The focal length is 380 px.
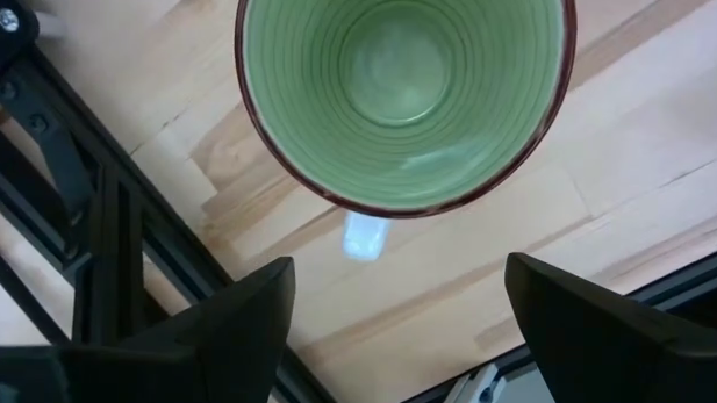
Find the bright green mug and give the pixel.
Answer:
(401, 99)

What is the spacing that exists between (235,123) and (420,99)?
10.1 centimetres

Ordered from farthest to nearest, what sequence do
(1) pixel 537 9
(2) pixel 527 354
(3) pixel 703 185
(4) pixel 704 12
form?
(2) pixel 527 354 → (3) pixel 703 185 → (4) pixel 704 12 → (1) pixel 537 9

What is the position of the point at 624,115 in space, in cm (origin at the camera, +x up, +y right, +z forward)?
(4.5, 13.9, 19.3)

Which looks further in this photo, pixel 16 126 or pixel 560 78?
pixel 16 126

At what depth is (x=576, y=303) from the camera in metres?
0.07

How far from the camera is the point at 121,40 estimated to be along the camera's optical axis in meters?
0.20

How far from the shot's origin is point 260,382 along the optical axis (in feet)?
0.27

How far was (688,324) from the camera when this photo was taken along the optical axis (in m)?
0.06

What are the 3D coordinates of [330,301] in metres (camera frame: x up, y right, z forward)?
(-0.064, -0.018, 0.239)

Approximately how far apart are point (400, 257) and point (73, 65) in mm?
211

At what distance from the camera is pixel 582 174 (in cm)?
20.4

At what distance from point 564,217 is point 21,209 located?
30.7 centimetres

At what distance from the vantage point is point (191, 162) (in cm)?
21.8

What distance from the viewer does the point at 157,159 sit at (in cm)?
21.9

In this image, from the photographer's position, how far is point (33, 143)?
0.723 feet

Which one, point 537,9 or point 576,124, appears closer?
point 537,9

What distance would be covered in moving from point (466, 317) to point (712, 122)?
0.553 ft
